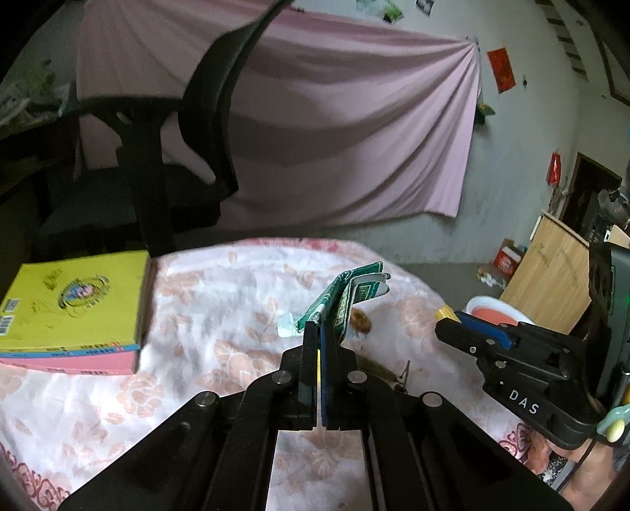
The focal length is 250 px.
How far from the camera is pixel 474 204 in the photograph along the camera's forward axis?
1476mm

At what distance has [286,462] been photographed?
0.324 feet

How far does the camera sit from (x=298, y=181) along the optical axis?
0.958m

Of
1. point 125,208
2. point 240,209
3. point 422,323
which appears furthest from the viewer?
point 240,209

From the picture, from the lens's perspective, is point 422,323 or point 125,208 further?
point 125,208

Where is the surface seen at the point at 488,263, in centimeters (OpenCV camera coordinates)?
(172.5, 5.6, 200.2)

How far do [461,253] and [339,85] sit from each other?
5.132 ft

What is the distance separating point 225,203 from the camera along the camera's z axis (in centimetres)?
89.0

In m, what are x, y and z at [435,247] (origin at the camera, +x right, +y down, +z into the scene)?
(0.832, -0.064, 1.551)

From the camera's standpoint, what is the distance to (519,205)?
174.6 centimetres

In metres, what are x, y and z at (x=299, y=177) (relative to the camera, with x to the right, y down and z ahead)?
(-0.061, -0.314, 0.951)

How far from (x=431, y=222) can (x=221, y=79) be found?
140.5 centimetres

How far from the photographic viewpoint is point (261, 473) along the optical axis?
1.54 inches

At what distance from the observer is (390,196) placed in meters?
1.141

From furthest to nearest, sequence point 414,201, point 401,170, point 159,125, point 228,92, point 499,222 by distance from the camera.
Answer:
point 499,222, point 414,201, point 401,170, point 228,92, point 159,125

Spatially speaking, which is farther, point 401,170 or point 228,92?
point 401,170

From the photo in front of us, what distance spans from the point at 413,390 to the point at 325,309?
11.7cm

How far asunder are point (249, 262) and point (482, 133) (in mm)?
1683

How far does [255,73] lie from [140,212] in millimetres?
686

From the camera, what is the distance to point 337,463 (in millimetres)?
103

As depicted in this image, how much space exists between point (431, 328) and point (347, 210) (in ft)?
3.047

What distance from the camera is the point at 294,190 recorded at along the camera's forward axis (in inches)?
38.25

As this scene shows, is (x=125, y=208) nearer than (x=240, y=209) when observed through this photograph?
Yes
